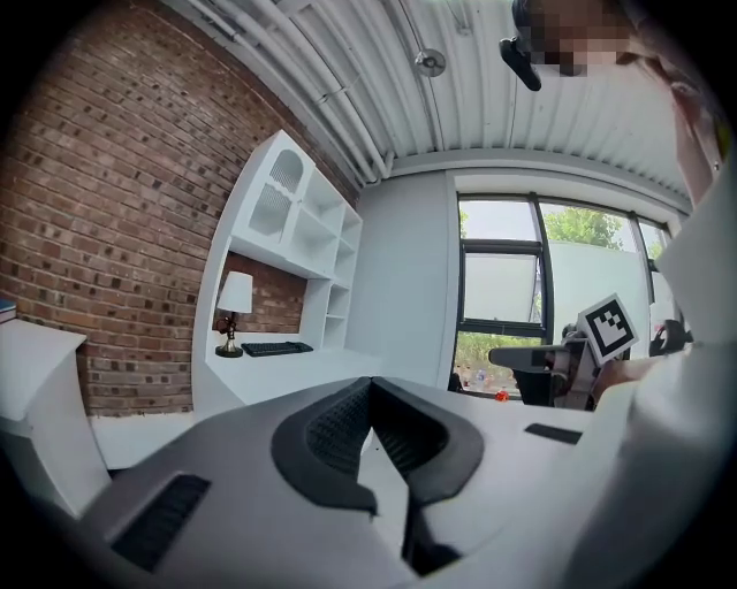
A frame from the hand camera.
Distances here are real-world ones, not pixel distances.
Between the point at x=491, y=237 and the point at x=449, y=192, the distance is 2 feet.
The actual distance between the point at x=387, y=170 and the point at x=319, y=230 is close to 4 feet.
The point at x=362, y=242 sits 6 feet from the camera.
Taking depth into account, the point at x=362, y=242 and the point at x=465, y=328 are 4 feet apart.
